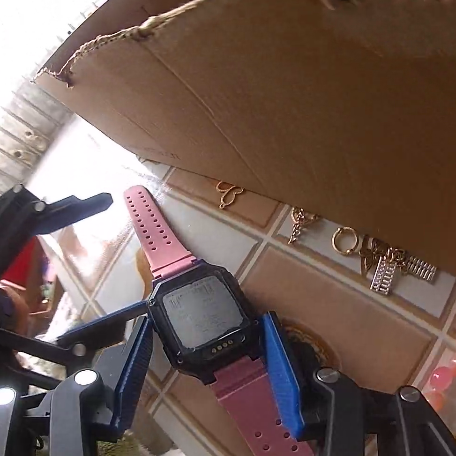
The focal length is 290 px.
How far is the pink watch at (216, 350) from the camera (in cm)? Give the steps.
True size ≈ 4.0 cm
Endpoints: (182, 372), (258, 324)
Apparent size = sqrt((258 - 182)^2 + (372 - 324)^2) = 90 px
Depth = focal length * true size / apparent size = 290 * 4.0 / 90 = 12.9 cm
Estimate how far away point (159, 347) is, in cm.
16.9
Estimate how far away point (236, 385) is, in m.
0.124
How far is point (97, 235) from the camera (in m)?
0.248
